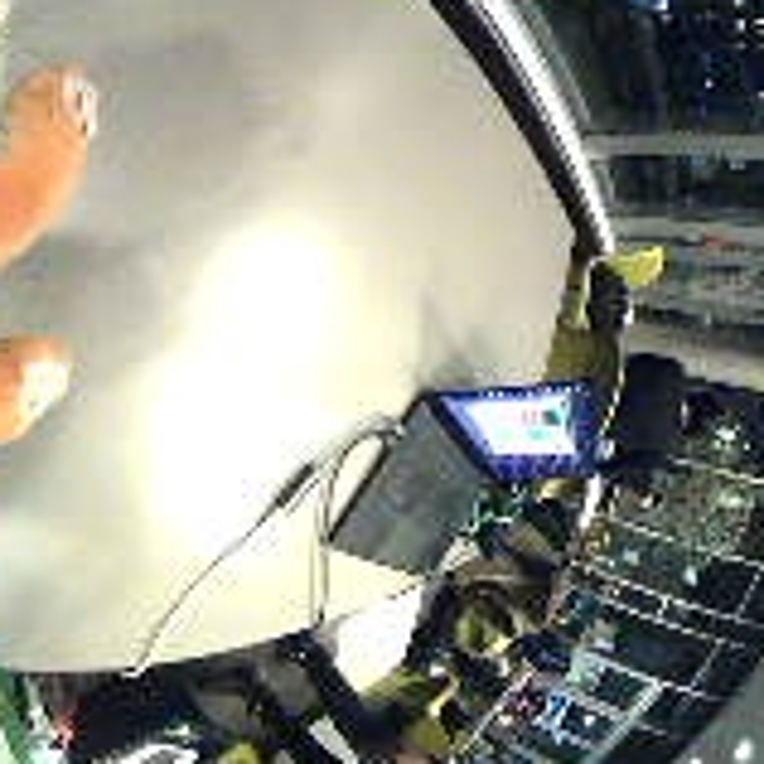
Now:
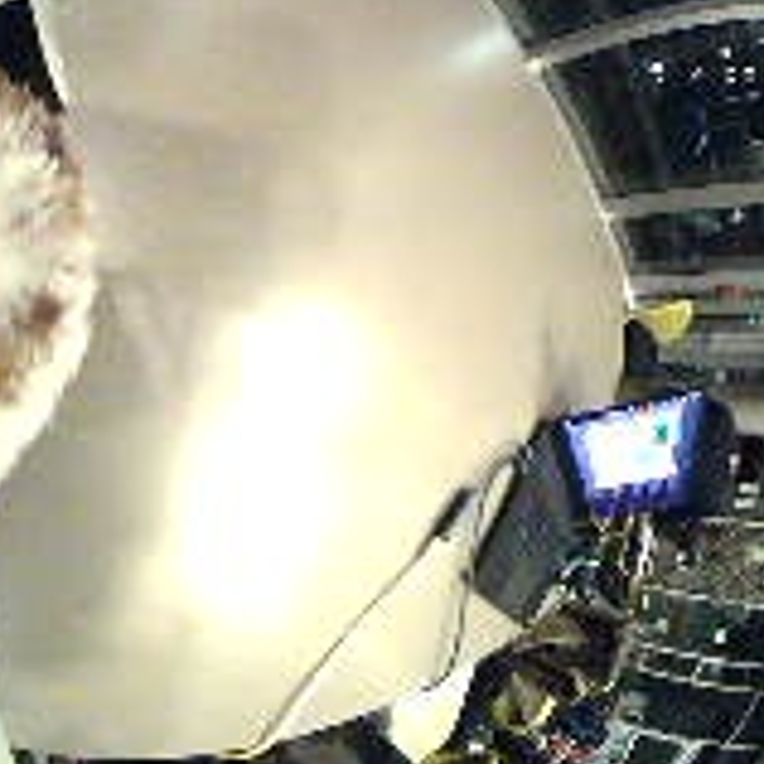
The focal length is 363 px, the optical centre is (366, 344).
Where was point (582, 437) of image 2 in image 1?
[468, 412]
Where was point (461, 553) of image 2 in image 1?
[309, 522]
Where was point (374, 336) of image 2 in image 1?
[179, 345]
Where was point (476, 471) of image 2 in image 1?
[328, 445]
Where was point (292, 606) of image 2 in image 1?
[137, 559]
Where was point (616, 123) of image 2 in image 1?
[609, 56]
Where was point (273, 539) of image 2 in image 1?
[107, 511]
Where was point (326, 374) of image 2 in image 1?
[130, 386]
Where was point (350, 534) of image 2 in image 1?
[179, 506]
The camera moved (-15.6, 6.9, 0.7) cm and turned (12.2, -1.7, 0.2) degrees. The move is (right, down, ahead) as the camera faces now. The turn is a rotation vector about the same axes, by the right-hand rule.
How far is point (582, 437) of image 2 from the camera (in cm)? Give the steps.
Match in image 1: (468, 412)
Lens distortion: too large to triangulate
Depth ≈ 47.6 cm
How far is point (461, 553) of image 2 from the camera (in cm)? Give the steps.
Match in image 1: (309, 522)
Lens distortion: too large to triangulate
Depth ≈ 37.3 cm
